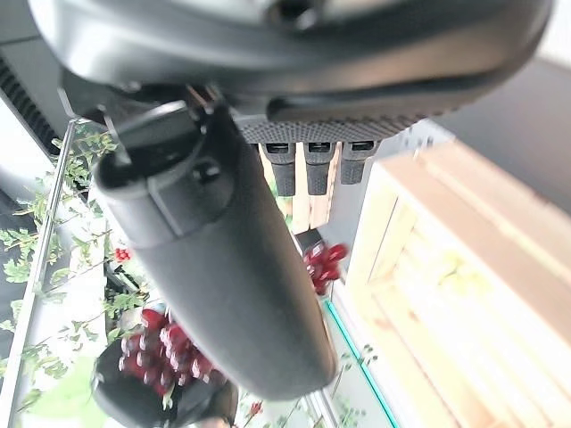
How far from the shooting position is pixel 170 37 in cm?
4.0

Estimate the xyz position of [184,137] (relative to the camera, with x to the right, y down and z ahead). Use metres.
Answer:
(-0.018, -0.016, 0.050)

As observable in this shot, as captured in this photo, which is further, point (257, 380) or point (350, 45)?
point (257, 380)

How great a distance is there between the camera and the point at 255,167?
0.06m

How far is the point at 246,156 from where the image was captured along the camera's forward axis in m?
0.05

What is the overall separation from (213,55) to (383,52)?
0.03 m

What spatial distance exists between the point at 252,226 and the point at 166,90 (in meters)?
0.03

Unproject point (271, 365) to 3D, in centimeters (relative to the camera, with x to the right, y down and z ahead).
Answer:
(-0.2, 3.4, 6.3)

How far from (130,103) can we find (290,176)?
13.1 centimetres

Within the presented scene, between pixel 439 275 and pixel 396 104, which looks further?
pixel 439 275

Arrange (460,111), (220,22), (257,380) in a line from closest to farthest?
(220,22) < (257,380) < (460,111)

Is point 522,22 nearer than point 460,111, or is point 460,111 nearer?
point 522,22

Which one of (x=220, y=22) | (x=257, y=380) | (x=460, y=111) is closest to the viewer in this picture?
(x=220, y=22)

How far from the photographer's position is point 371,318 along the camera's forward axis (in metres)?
0.58

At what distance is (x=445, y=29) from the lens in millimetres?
39

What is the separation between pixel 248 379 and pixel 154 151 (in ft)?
0.18

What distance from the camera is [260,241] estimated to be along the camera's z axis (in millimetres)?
53

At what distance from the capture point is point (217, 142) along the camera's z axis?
50 millimetres

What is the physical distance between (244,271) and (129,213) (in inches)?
0.90

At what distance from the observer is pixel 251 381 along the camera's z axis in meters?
0.06

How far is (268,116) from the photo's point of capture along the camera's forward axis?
2.44 inches

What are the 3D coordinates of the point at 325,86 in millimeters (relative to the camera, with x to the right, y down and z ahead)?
(8, -24, 48)
